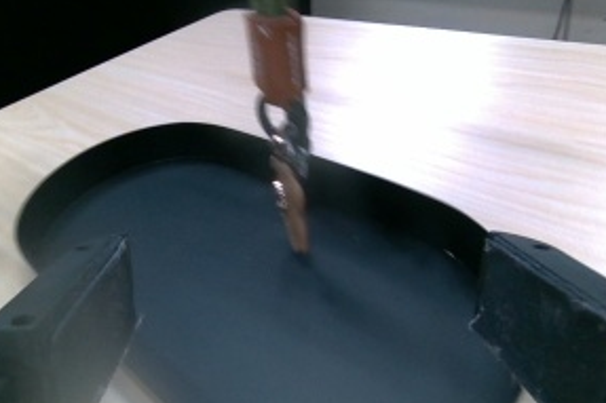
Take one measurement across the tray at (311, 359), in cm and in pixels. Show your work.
Actual size ≈ 26.6 cm
Opposite edges: (17, 232), (516, 398)
Size in the image = √((516 − 17)² + (398 − 232)²) = 526 px
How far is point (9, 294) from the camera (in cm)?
26.4
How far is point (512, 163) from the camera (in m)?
0.291
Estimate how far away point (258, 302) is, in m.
0.232
